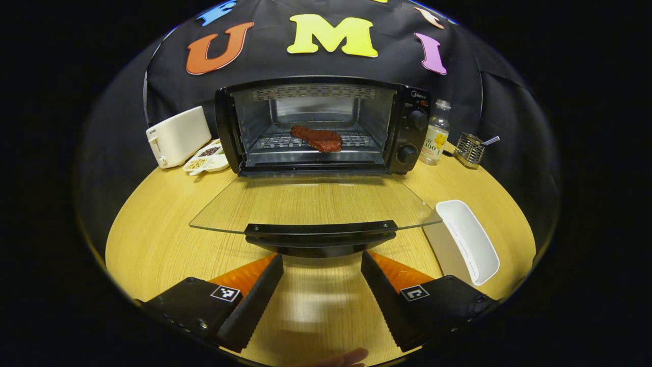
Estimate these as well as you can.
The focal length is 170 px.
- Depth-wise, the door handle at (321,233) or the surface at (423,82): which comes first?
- the door handle at (321,233)
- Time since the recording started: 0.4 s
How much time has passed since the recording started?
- 0.4 seconds
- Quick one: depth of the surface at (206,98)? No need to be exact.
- around 40 cm
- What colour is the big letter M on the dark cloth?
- Yellow
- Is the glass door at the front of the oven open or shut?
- Open
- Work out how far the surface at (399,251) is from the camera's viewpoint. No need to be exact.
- around 17 cm
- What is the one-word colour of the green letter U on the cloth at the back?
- Orange
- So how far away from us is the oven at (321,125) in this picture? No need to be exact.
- around 40 cm
